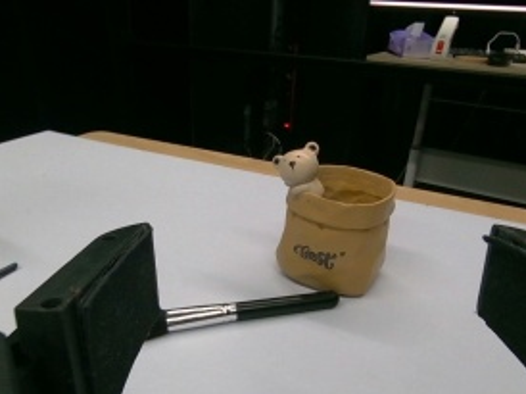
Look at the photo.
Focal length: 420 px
- Teleop here, how wide is the tan pot so I can set the jaws?
[1] 73 mm
[2] 136 mm
- [1]
